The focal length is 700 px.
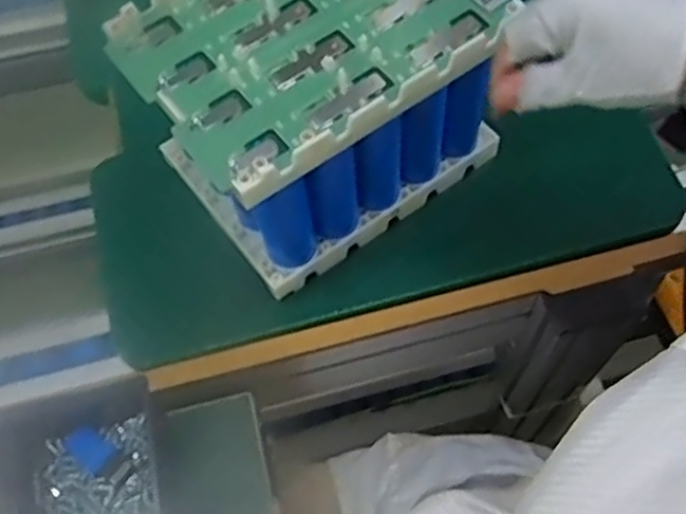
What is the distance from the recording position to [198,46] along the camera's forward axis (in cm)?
49.8

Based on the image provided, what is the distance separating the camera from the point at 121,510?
0.490 m

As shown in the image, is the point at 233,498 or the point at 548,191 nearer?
the point at 233,498

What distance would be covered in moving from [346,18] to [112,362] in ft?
1.041

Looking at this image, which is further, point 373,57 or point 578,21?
point 373,57

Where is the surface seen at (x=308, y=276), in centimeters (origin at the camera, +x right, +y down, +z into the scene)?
(-2.7, 1.7, 56.8)

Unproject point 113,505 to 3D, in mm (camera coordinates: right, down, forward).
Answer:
(-162, 177, 494)

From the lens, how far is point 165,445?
54.1 centimetres

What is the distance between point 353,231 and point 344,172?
0.070 m

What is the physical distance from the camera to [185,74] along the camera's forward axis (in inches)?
19.05

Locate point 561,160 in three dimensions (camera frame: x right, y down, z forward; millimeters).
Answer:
(186, -81, 588)

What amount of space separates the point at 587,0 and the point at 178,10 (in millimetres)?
283

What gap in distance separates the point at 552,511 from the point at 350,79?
300 mm

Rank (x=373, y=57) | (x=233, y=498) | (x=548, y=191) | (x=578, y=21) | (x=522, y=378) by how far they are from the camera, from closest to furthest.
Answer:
1. (x=578, y=21)
2. (x=373, y=57)
3. (x=233, y=498)
4. (x=548, y=191)
5. (x=522, y=378)

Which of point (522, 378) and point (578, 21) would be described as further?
point (522, 378)

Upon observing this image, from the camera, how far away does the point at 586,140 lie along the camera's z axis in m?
0.576

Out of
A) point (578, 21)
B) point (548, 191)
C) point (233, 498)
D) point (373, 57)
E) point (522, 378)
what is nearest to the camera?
point (578, 21)

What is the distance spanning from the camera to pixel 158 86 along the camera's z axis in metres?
0.478

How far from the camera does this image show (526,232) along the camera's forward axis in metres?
0.603

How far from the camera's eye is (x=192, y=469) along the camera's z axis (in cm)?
54.2

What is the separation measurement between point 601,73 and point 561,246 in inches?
9.51

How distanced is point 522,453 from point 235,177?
0.345 m

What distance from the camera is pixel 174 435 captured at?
0.546 m
